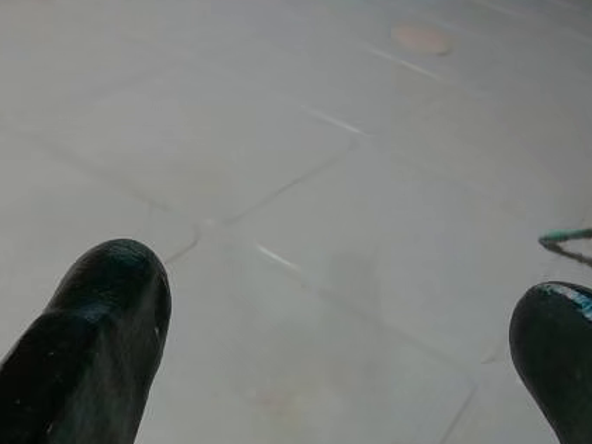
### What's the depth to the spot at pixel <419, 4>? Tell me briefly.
The range from the camera to the spot at pixel <419, 4> is 495 millimetres.

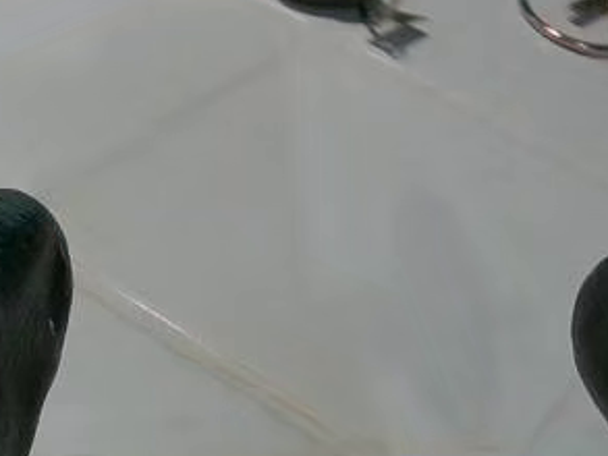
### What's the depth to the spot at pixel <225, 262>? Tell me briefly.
The range from the camera to the spot at pixel <225, 262> is 174 millimetres.

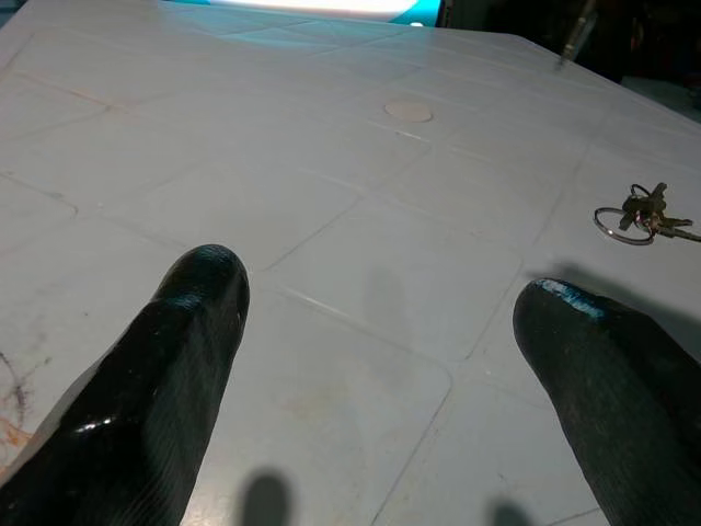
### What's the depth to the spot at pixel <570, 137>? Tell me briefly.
The range from the camera to the spot at pixel <570, 137> is 438 millimetres.

